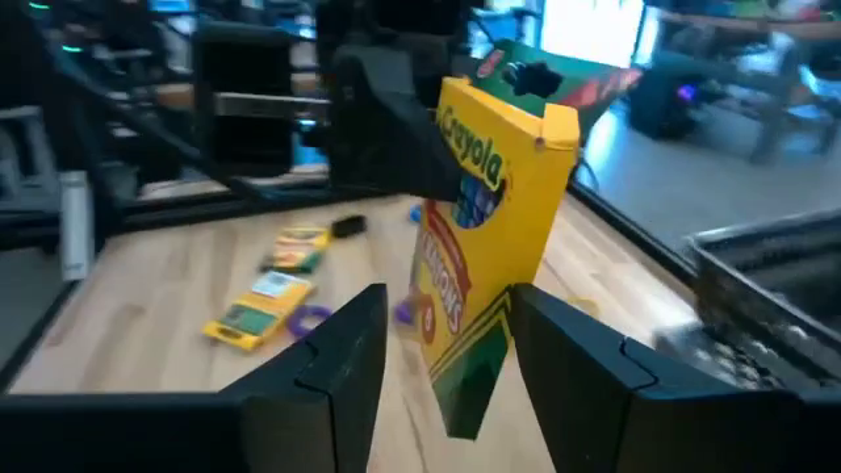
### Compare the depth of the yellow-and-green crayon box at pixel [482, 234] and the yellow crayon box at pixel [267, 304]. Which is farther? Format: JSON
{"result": "yellow crayon box"}

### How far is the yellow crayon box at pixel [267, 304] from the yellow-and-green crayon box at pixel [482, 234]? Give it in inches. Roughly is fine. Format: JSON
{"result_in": 17}

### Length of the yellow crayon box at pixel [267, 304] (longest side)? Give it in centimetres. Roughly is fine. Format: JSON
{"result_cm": 11}

